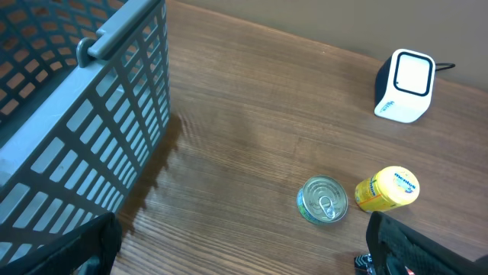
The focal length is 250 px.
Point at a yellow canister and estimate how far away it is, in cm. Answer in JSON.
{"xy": [386, 191], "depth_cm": 35.2}
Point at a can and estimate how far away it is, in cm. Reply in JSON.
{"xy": [322, 197], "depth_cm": 39.4}
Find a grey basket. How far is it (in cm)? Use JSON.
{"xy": [85, 110], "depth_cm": 19.2}
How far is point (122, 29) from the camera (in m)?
0.175
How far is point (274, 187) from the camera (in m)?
0.427
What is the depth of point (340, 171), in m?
0.454
